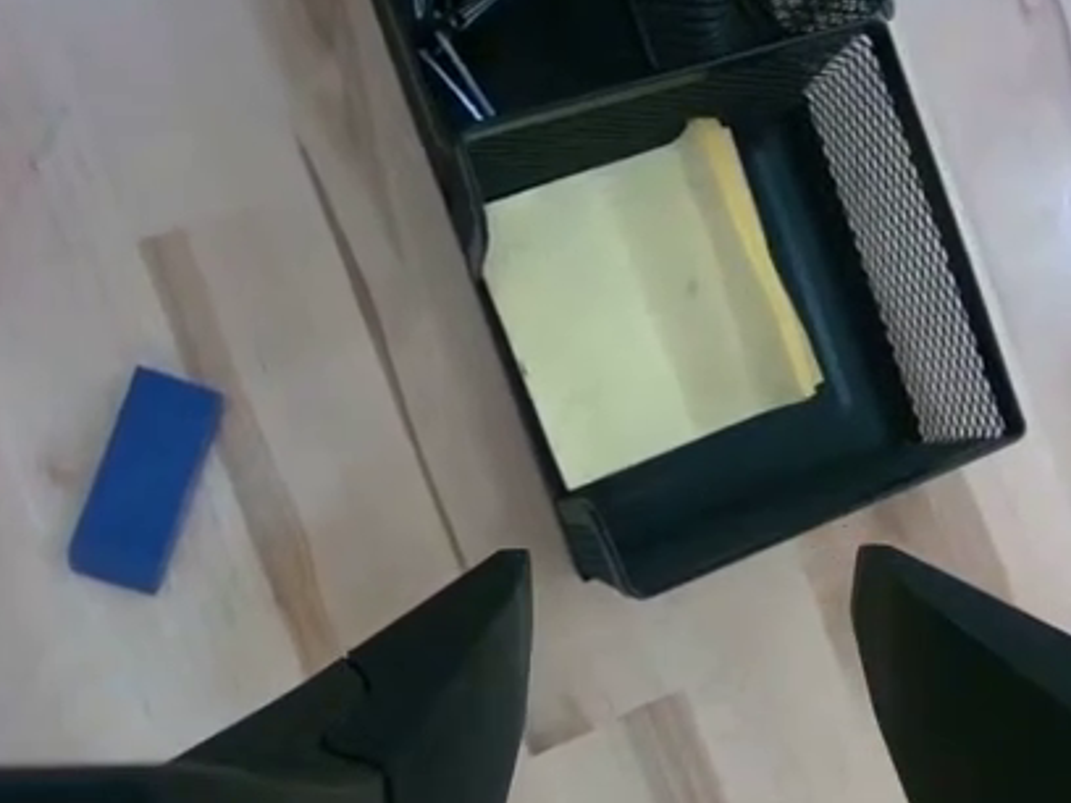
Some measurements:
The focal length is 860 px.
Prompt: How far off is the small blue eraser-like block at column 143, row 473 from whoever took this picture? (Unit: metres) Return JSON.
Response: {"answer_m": 0.196}

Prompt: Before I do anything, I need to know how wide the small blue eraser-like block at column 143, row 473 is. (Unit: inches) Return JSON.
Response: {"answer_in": 0.8}

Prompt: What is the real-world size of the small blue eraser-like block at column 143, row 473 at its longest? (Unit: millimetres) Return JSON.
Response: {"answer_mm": 50}

